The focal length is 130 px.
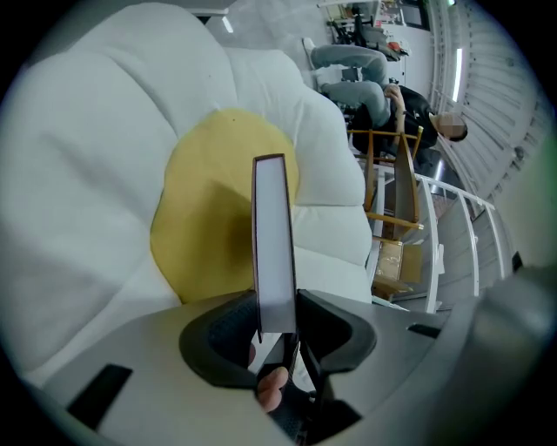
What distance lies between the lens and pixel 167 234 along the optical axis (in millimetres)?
113

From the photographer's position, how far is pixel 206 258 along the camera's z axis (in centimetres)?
15.5

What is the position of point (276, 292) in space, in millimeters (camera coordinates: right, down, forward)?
(-1, 55, 96)

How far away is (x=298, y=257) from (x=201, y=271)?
0.284 metres

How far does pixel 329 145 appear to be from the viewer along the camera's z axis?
0.298 m

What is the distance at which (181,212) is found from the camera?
11.8 cm

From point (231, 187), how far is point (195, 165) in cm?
5.2

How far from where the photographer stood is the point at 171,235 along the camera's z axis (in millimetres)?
115

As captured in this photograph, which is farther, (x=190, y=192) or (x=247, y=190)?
(x=247, y=190)

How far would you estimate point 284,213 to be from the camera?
0.105m

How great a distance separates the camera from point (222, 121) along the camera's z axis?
13.9cm

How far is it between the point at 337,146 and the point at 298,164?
119 mm

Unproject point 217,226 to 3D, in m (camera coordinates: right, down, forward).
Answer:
(-0.075, 0.005, 0.154)

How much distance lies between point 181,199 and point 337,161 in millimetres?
367

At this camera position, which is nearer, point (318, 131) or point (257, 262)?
point (257, 262)

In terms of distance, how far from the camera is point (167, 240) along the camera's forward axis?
4.49 inches

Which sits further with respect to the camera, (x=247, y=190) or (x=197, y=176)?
(x=247, y=190)
